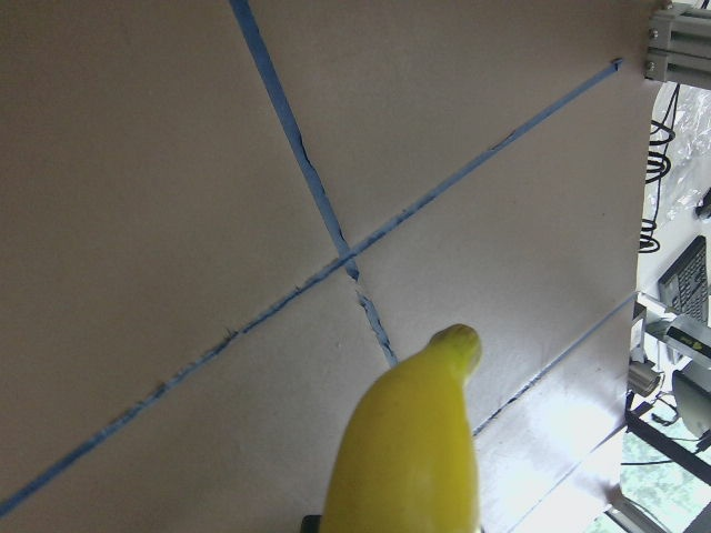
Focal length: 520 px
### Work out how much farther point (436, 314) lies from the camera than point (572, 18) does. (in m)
0.089 meters

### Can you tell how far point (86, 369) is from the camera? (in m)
0.343 meters

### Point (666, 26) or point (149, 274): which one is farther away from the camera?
point (666, 26)

